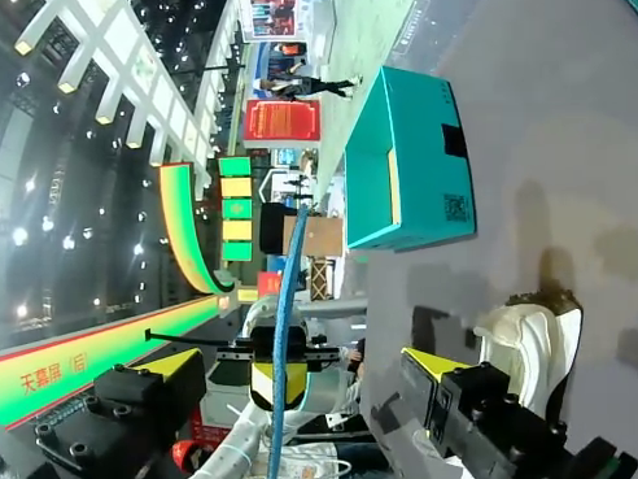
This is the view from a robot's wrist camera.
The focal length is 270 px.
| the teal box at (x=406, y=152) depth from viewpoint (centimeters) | 38.8 |
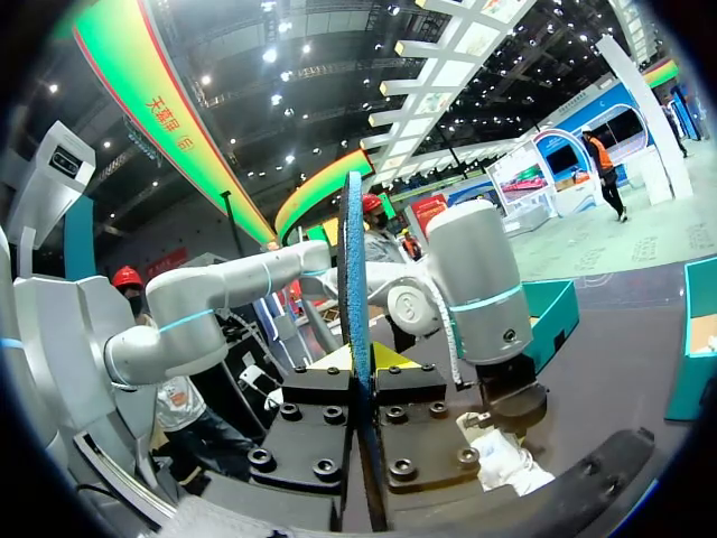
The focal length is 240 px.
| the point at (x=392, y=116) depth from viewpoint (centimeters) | 646.4 |
